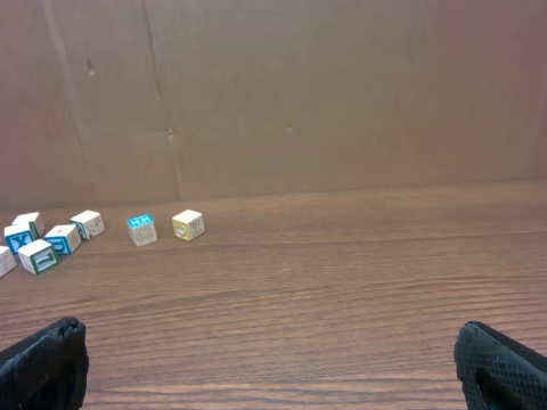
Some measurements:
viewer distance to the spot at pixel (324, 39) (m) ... 0.537
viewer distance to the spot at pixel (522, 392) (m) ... 0.070
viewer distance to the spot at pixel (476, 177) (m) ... 0.625
